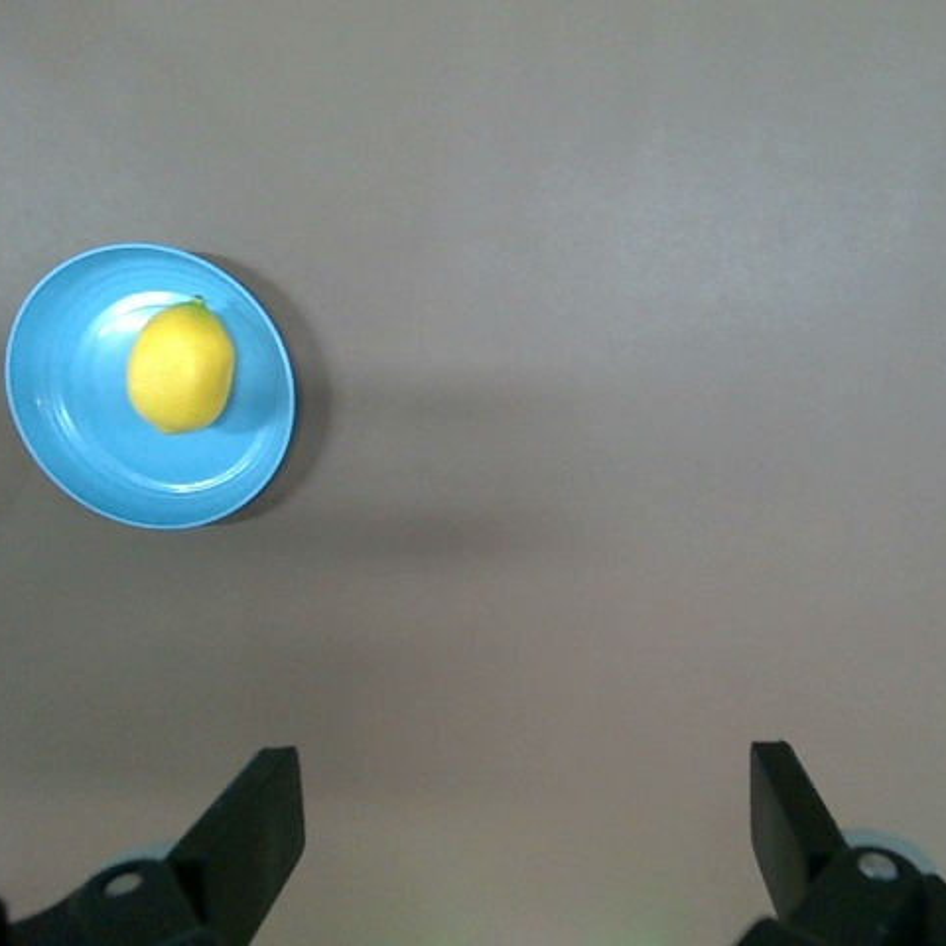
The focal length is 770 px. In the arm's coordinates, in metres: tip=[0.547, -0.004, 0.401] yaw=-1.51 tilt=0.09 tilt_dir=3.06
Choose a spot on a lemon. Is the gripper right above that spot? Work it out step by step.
Lemon: pixel (182, 363)
Spot straight below the gripper: (564, 445)
Gap right in the picture ≈ -0.241 m
Gap up in the picture ≈ 0.066 m
Picture right, in the arm's axes = (cos(yaw), sin(yaw)) = (cos(-1.51), sin(-1.51)) = (0.061, -0.998)
Picture up, in the arm's axes = (-sin(yaw), cos(yaw)) = (0.998, 0.061)
Move = gap right * picture right + gap up * picture up = -0.241 * (0.061, -0.998) + 0.066 * (0.998, 0.061) = (0.051, 0.245) m
Target = tip + move = (0.547, -0.004) + (0.051, 0.245) = (0.598, 0.241) m
Length of the move = sqrt(0.051^2 + 0.245^2) = 0.250 m
Lined up (within 0.02 m)? 0.250 >= 0.02, so no
